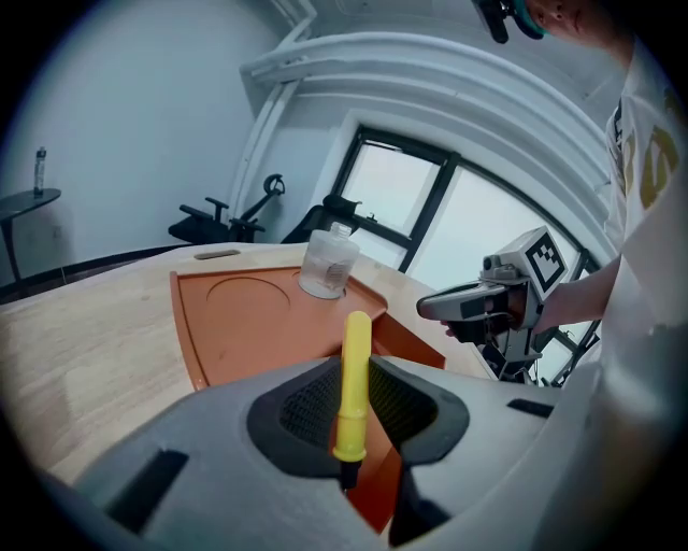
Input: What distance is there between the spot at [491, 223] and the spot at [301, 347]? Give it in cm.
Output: 167.9 cm
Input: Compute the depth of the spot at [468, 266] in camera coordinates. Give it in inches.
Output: 49.1 in
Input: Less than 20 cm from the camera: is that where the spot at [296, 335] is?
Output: yes
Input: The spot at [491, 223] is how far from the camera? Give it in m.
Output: 1.102 m
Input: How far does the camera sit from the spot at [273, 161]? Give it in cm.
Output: 133.3 cm
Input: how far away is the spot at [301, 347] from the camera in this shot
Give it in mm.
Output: 124 mm
